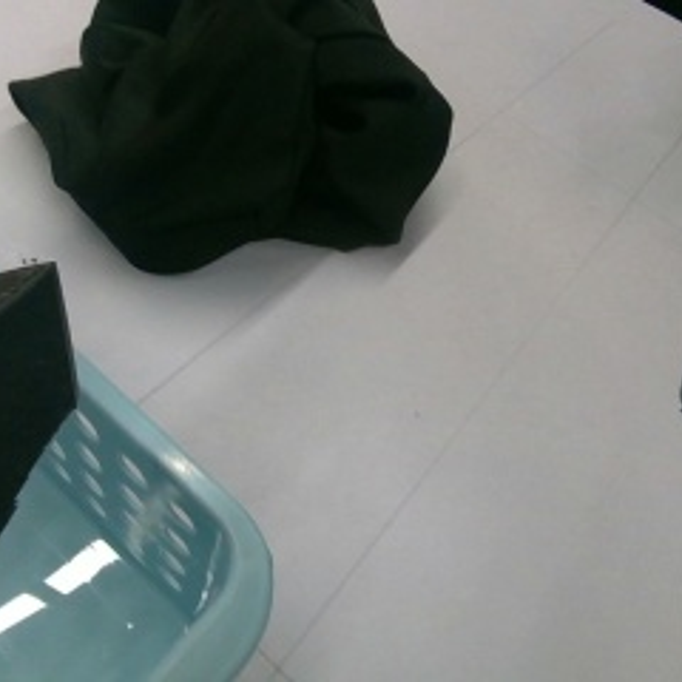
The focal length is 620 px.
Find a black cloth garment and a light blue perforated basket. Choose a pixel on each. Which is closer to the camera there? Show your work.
Black cloth garment: pixel (242, 123), depth ≈ 21.7 cm
Light blue perforated basket: pixel (117, 592), depth ≈ 17.9 cm
Compare the depths: 17.9 < 21.7
Closer to the camera: light blue perforated basket
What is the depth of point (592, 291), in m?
0.300
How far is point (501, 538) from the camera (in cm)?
21.8
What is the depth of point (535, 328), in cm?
27.8
